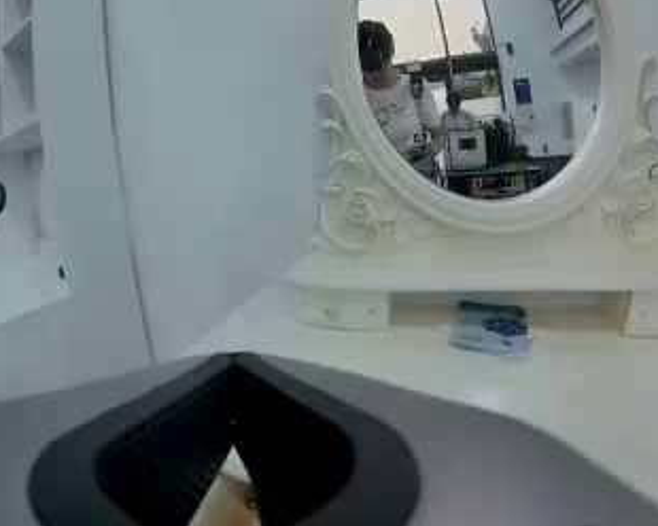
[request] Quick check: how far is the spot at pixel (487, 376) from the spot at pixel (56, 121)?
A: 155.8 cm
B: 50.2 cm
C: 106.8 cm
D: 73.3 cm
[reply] C
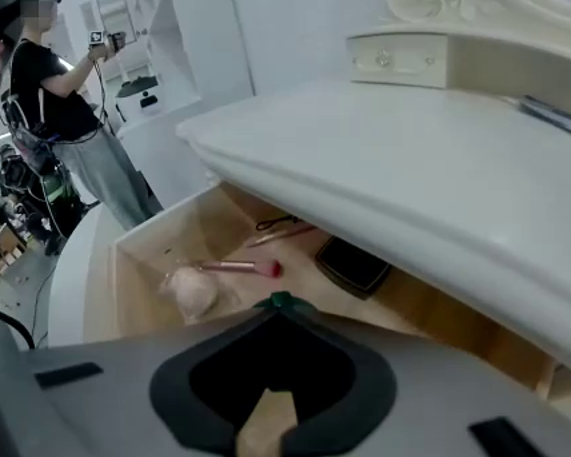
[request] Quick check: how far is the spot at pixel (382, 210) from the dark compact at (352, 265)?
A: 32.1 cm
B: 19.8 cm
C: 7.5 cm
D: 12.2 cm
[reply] D
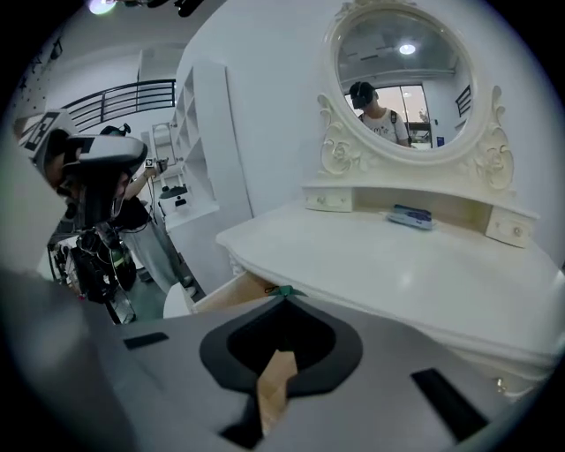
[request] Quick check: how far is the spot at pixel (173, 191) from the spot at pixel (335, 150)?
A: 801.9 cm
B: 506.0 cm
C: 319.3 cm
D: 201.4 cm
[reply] D
